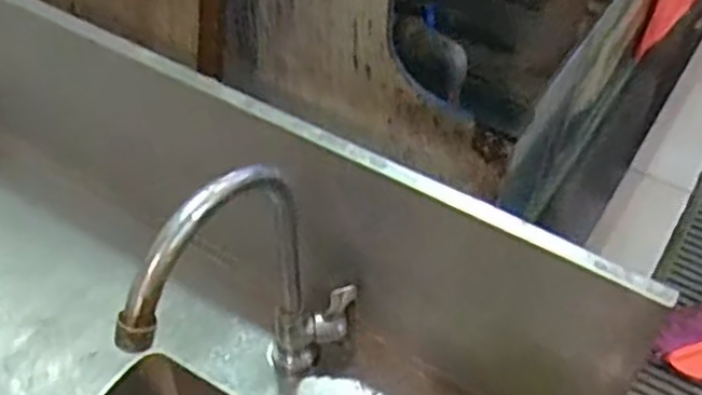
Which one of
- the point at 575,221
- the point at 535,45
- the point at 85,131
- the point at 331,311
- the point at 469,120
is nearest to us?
the point at 331,311

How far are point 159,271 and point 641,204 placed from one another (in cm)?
139.7

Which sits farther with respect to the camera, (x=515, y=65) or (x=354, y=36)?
(x=515, y=65)

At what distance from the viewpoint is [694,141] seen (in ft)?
6.113

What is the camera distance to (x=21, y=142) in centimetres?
93.0

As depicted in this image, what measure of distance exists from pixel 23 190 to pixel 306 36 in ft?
1.550

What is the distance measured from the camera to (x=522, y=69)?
55.38 inches

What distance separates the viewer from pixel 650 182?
5.693 feet

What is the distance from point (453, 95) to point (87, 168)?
54.8cm

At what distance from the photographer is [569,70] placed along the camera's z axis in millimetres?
1380

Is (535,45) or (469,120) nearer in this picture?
(469,120)

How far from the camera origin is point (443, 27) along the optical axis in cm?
123.7

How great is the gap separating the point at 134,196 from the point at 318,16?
429 mm

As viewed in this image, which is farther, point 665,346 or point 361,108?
point 665,346

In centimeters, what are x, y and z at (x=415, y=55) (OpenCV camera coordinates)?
(9.4, -20.5, 118.9)

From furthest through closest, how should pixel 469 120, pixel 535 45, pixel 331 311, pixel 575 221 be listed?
1. pixel 575 221
2. pixel 535 45
3. pixel 469 120
4. pixel 331 311

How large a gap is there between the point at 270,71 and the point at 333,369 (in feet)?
2.064

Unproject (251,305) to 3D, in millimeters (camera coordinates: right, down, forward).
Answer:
(-92, 101, 760)

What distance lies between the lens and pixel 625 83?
169.7cm

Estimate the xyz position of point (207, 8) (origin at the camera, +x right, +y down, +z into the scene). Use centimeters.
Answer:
(-19.1, -25.2, 109.7)

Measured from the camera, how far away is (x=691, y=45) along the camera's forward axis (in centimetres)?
195.4

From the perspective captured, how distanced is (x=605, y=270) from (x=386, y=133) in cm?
67.6

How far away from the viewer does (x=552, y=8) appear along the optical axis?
4.886 feet
